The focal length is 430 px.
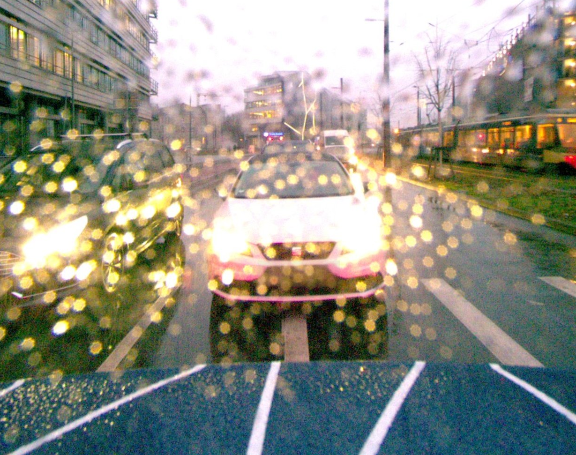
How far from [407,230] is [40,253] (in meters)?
6.20

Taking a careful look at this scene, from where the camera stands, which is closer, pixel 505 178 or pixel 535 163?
pixel 505 178

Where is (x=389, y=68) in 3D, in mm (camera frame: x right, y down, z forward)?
(5655, -8926, 22926)

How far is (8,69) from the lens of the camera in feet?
59.6

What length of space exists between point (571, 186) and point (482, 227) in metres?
11.0

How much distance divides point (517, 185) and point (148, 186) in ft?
48.5

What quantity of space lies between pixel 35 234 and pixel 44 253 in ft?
1.36

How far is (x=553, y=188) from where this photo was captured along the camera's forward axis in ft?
52.4

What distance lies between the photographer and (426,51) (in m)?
15.3

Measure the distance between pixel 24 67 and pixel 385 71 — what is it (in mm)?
18783

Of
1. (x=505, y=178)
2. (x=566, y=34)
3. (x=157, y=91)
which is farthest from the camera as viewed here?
(x=566, y=34)

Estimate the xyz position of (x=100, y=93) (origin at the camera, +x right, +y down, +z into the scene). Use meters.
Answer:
(-13.84, -9.84, 29.71)

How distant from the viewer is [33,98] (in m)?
21.6

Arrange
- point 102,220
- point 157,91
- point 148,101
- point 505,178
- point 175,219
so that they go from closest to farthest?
1. point 102,220
2. point 175,219
3. point 505,178
4. point 148,101
5. point 157,91

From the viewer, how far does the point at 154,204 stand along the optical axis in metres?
5.99

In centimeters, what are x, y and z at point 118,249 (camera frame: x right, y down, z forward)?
(-189, 22, 481)

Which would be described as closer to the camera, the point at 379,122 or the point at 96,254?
the point at 96,254

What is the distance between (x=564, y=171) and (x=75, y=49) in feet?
95.4

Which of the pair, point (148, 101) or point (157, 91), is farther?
point (157, 91)

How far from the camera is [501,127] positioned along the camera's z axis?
2511 centimetres

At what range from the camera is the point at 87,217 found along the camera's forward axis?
14.1 feet

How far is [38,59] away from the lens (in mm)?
20359

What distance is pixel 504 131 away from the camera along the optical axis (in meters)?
24.8
